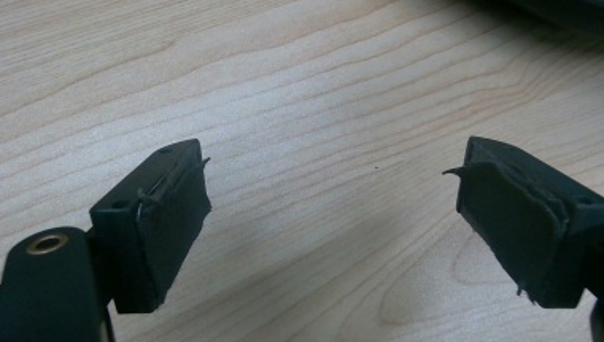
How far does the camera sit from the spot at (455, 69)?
It's 14.9 cm away.
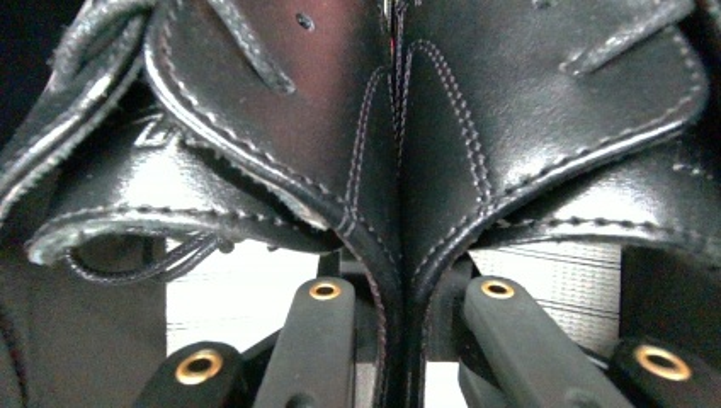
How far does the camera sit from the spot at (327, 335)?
It's 6.1 cm away.
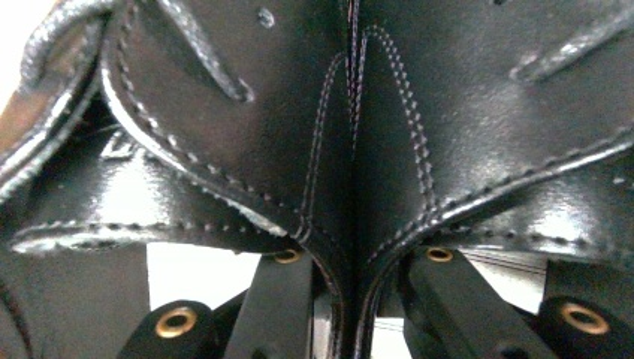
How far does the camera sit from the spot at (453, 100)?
It's 6.8 cm away.
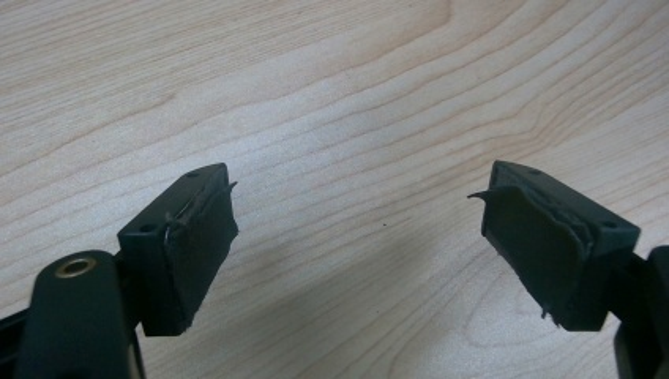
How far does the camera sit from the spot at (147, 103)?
It's 13.9 cm away.
